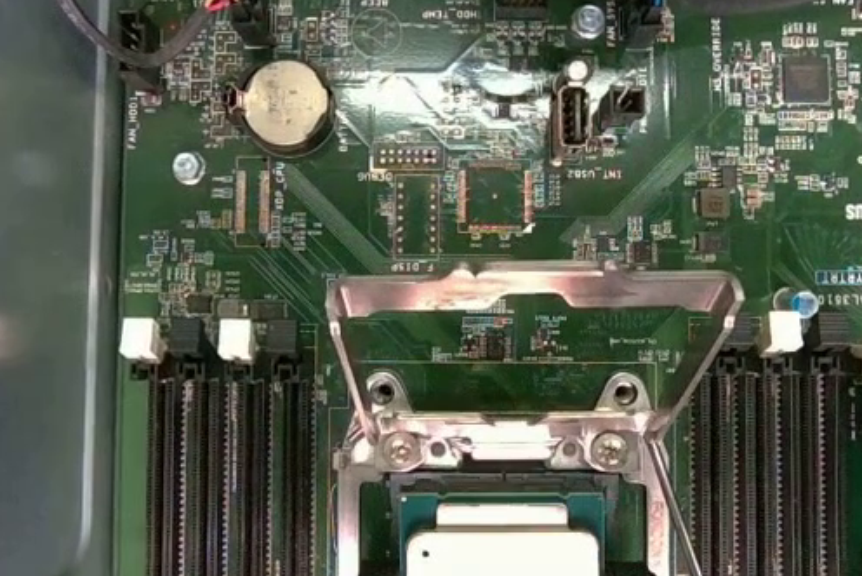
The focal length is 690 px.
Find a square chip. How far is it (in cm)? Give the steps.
Location: (805, 75)
Edges: (782, 79), (829, 79)
Size in the image = 829 - 782 = 47 px
True size ≈ 1.1 cm
Depth = focal length · true size / size in the image = 690 · 1.1 / 47 = 16.1 cm
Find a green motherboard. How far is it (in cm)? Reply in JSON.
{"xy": [812, 154], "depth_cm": 16.2}
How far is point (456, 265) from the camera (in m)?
0.161
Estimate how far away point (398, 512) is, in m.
0.152
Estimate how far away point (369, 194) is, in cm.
16.2
